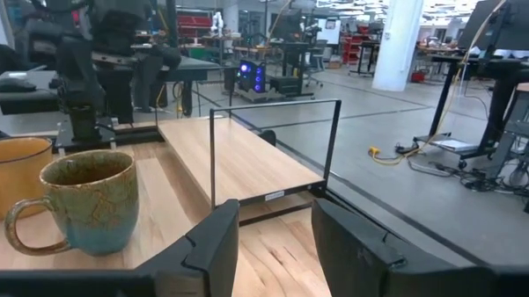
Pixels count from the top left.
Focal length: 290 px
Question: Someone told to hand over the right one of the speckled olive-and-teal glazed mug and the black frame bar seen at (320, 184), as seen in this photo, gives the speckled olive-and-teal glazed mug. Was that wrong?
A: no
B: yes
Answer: B

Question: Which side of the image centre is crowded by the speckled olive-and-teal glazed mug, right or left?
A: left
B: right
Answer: A

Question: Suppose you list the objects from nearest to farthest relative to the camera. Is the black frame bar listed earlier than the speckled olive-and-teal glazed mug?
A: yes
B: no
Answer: B

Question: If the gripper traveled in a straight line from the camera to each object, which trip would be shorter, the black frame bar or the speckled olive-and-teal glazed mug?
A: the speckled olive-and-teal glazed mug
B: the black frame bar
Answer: A

